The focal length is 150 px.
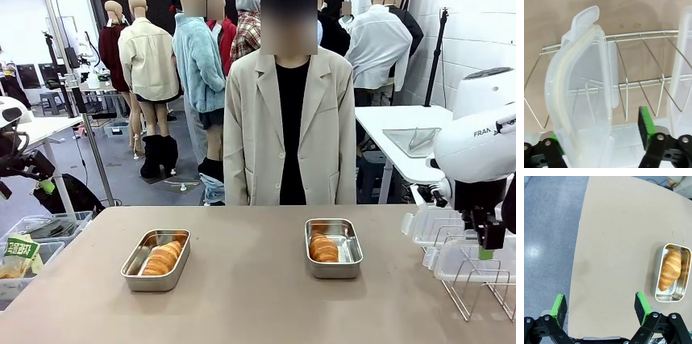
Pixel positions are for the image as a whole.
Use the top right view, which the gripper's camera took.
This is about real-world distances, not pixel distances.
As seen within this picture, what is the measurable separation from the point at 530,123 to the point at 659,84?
0.30 m

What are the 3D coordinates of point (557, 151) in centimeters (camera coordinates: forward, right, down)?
(8.8, -3.2, 4.3)

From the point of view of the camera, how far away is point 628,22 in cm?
20.7

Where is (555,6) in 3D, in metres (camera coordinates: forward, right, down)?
(0.188, -0.074, -0.108)

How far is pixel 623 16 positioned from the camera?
201 millimetres

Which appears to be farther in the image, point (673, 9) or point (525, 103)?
point (525, 103)

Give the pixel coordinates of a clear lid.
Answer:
(581,92)

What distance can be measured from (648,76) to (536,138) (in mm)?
1720

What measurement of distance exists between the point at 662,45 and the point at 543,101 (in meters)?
0.24

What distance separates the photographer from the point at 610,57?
238 mm

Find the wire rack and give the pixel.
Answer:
[641,58]

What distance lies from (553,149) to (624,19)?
7.34 inches

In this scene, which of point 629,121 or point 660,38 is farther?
point 629,121

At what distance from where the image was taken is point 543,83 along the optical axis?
26.0 centimetres

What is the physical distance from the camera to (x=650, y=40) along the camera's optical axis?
0.22 m

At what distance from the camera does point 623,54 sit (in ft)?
0.78

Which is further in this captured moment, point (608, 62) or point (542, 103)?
point (542, 103)

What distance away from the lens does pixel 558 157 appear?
0.08m

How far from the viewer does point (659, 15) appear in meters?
0.20
